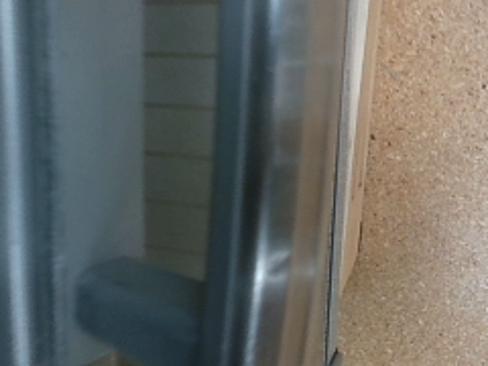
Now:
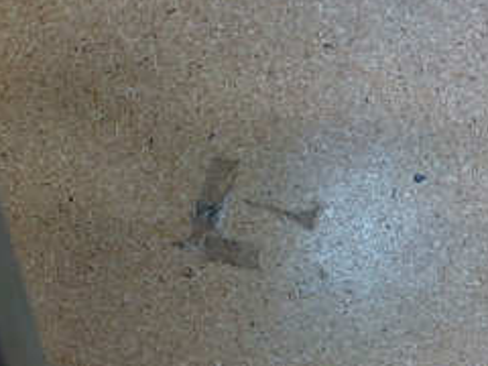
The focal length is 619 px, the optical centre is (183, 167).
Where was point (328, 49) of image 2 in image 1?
out of view
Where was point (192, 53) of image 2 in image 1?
out of view
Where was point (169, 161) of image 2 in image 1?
out of view
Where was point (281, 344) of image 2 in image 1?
out of view
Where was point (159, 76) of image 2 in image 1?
out of view
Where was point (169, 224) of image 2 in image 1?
out of view
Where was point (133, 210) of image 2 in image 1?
out of view
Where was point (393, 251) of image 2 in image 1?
out of view
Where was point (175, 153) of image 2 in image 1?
out of view
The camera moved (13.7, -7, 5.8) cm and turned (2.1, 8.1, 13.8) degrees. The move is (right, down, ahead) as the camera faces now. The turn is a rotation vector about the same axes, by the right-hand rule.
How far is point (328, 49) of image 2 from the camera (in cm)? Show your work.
In image 1: out of view, so can't triangulate
Depth ≈ 22.9 cm
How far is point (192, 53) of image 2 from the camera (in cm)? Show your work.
In image 1: out of view, so can't triangulate
Depth ≈ 23.9 cm
